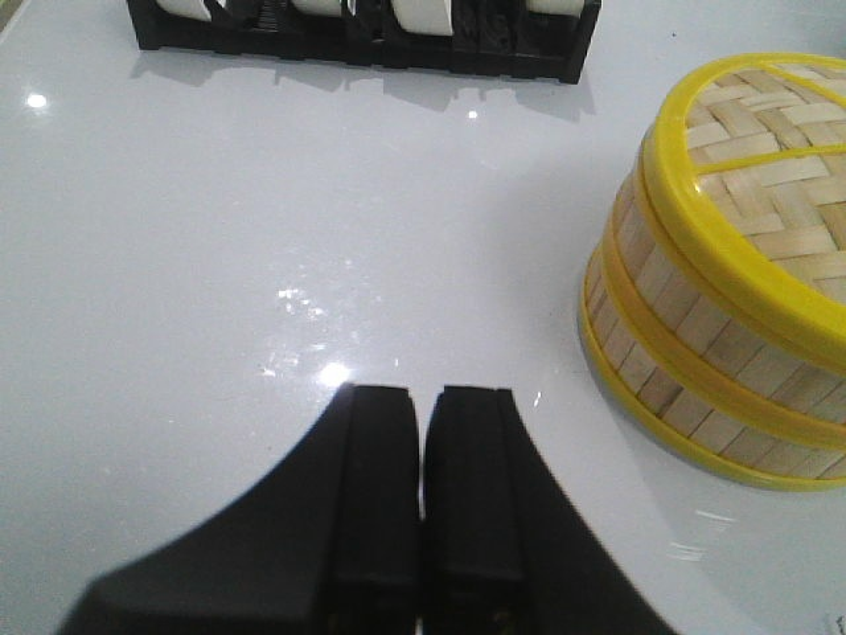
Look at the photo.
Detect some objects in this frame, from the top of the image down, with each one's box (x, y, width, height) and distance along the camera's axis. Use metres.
- black rack: [127, 0, 474, 83], 0.608 m
- round bamboo steamer basket: [580, 54, 266, 437], 0.304 m

